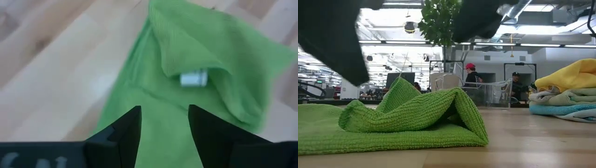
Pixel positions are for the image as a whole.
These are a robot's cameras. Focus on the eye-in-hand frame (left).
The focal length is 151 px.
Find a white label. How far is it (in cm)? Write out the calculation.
Location: (193, 78)
Endpoints: (179, 78), (207, 78)
Size in the image = 207 - 179 = 28 px
True size: about 2.7 cm
Depth = focal length * true size / size in the image = 151 * 2.7 / 28 = 14.6 cm
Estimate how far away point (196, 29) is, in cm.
15.9
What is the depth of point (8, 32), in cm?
17.5
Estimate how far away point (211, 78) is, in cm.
15.6
